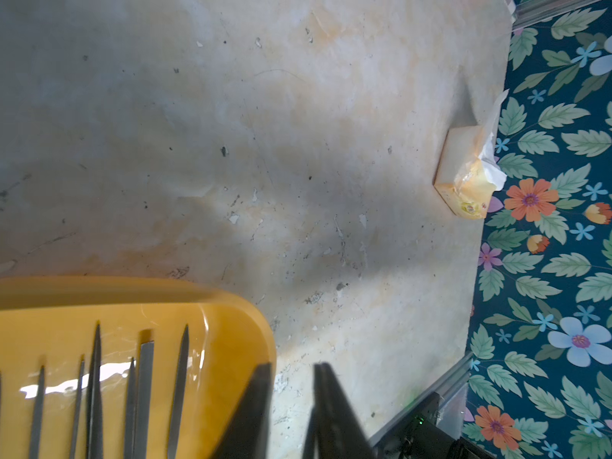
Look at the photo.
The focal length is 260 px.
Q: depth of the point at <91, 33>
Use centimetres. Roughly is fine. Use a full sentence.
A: The point at <91, 33> sits 13 centimetres from the camera.
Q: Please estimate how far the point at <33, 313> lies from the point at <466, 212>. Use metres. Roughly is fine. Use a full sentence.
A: Taking depth into account, the point at <33, 313> and the point at <466, 212> are 0.51 metres apart.
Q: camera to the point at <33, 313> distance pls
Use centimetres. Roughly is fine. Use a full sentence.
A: Seen from the camera, the point at <33, 313> lies at a depth of 13 centimetres.
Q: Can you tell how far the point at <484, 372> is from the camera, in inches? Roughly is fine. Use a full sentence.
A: The point at <484, 372> appears at a camera distance of 25 inches.
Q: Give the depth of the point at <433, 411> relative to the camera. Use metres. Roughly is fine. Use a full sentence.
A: From the viewpoint of this photo, the point at <433, 411> is 0.49 metres away.
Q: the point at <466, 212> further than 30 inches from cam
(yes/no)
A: No
